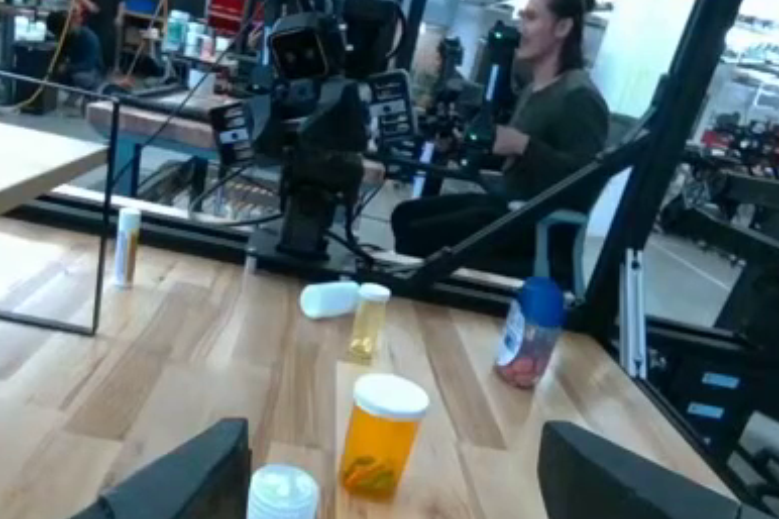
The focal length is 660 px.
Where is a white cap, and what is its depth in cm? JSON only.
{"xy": [392, 396], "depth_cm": 38.6}
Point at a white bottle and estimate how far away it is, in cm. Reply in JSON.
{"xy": [279, 497], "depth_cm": 29.0}
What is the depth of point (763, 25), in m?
3.517
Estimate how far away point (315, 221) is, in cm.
74.4
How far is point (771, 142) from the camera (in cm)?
357.0
